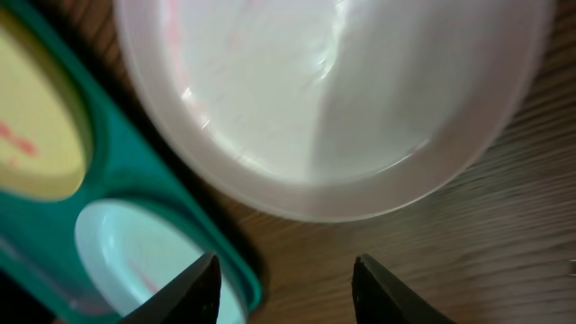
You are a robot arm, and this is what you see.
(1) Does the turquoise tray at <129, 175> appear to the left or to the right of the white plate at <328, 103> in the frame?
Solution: left
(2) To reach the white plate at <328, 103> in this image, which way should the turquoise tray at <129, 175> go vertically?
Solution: up
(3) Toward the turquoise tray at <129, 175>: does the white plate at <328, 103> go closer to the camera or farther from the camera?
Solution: farther
